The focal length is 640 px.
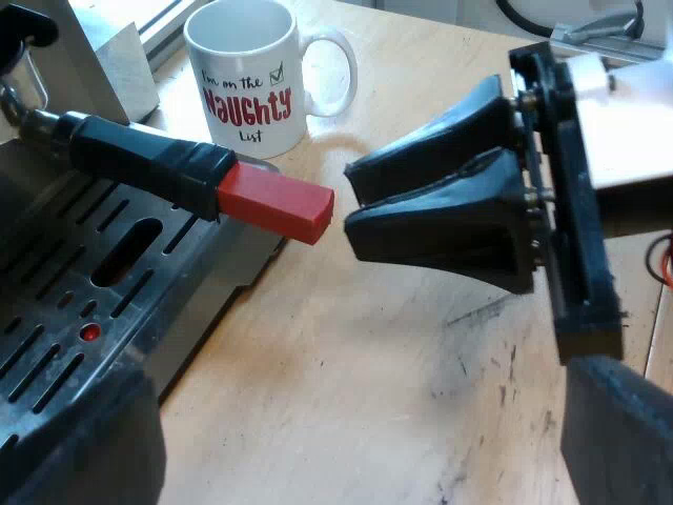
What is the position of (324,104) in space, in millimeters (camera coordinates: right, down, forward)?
(-17, -135, 528)

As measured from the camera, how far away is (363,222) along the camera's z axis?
252mm

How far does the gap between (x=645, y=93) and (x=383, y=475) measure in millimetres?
228

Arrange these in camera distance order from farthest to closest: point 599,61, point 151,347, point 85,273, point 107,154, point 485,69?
point 485,69
point 85,273
point 151,347
point 107,154
point 599,61

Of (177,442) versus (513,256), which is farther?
(177,442)

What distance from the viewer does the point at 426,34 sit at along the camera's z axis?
0.622m

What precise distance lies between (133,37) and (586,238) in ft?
1.394

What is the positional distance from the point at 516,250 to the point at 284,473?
18.9 cm

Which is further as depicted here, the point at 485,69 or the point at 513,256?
the point at 485,69

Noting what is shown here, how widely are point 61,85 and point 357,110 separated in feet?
0.790

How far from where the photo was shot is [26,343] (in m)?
0.338

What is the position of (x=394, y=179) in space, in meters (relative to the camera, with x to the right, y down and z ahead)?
(0.021, -0.038, 0.274)

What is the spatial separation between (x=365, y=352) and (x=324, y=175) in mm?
166

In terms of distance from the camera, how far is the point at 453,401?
0.369 m

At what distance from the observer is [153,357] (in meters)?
0.341

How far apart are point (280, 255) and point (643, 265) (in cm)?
24.5

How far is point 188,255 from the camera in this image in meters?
0.372

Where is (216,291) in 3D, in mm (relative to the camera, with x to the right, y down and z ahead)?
(-77, 14, 381)

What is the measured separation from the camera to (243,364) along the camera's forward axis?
0.390 meters

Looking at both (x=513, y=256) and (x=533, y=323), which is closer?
(x=513, y=256)

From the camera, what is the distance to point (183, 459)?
0.352 m

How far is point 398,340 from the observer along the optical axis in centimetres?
39.7

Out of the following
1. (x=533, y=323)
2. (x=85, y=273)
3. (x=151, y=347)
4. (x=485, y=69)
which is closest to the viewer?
(x=151, y=347)
